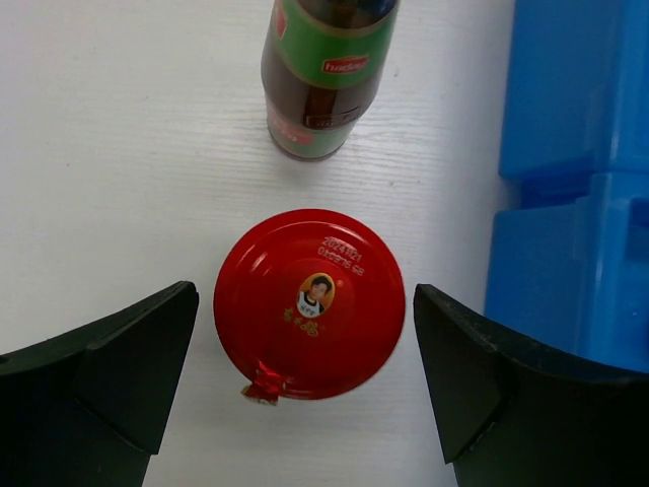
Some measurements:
What is the depth value of the red lid (millimetres)? Answer: Around 132 mm
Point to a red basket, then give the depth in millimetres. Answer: Red basket not visible
Are the camera and point (156, 267) separated by more than 500 mm? Answer: No
Find the depth of the green label at (327, 71). Answer in millimetres. Answer: Around 128 mm
How far does point (569, 324) lie from the point of view of this shot (millimetres)? Answer: Around 184 mm
Depth reading at the white table at (122, 152) (millimetres)? Answer: Around 254 mm
